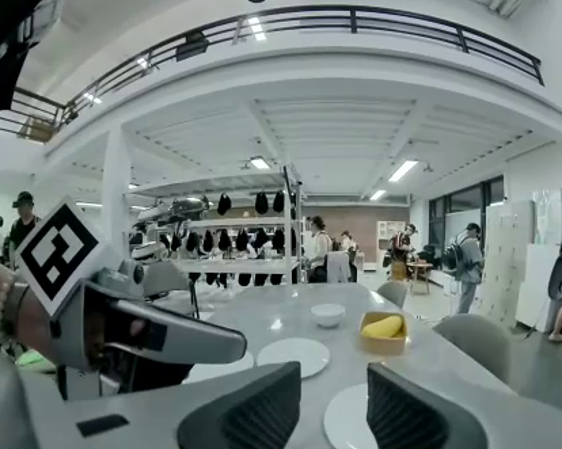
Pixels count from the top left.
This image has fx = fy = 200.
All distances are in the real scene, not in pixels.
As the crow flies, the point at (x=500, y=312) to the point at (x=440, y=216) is 10.2 feet.
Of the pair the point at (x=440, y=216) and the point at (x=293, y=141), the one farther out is the point at (x=440, y=216).
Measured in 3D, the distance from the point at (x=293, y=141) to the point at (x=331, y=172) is 5.4 feet.
